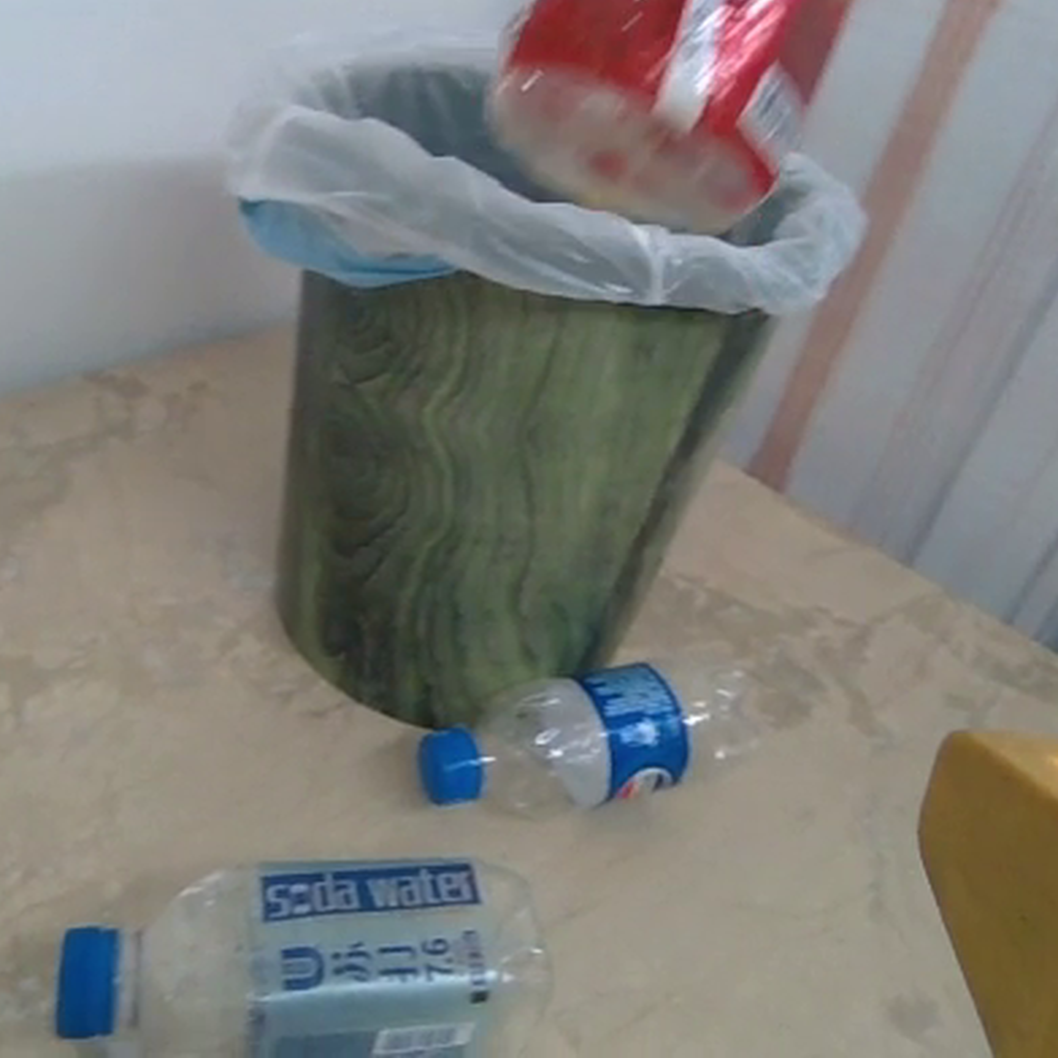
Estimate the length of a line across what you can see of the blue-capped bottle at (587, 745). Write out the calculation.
True size ≈ 5.3 cm
Endpoints: (575, 680), (599, 805)
Size in the image = √((599 - 575)² + (805 - 680)²) = 127 px
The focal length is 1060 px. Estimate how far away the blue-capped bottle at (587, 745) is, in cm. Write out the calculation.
Depth = focal length × true size / size in the image = 1060 × 5.3 / 127 = 44.2 cm
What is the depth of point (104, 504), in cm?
60.6
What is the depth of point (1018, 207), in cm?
66.4
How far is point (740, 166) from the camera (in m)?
0.21
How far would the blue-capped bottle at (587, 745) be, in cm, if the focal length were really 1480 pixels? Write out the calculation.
Depth = focal length × true size / size in the image = 1480 × 5.3 / 127 = 61.8 cm
